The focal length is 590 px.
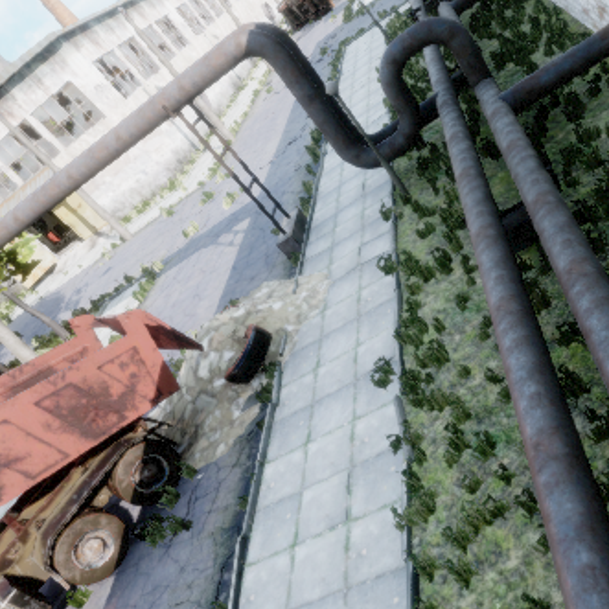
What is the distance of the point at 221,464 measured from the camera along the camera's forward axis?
39.3 ft

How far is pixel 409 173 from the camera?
53.5ft

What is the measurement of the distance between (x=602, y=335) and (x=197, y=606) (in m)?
7.39

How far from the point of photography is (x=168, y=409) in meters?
14.8

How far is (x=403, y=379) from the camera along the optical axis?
31.2 feet

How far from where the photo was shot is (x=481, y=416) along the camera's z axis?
8.14 meters

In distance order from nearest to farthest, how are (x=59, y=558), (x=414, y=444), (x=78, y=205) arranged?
(x=414, y=444)
(x=59, y=558)
(x=78, y=205)

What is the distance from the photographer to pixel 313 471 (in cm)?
985

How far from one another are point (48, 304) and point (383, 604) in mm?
34272

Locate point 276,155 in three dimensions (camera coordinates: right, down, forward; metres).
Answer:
(-1.05, -6.87, 27.98)

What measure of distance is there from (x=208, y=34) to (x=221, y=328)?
162 ft

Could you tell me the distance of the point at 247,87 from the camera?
5444 cm

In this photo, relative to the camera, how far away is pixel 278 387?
490 inches

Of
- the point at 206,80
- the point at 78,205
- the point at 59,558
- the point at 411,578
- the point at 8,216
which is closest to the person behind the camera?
the point at 411,578

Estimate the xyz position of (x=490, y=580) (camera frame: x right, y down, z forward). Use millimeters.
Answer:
(2114, 3123, 6327)

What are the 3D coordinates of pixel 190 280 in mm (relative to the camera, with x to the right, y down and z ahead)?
(-3938, -853, 22474)

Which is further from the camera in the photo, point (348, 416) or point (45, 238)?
point (45, 238)

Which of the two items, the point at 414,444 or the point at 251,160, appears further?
the point at 251,160

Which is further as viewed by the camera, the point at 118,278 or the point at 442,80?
the point at 118,278

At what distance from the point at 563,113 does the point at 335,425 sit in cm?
839

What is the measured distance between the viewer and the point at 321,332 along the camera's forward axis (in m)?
13.1

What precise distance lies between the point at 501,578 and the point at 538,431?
1.87m

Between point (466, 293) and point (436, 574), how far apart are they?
4983 mm
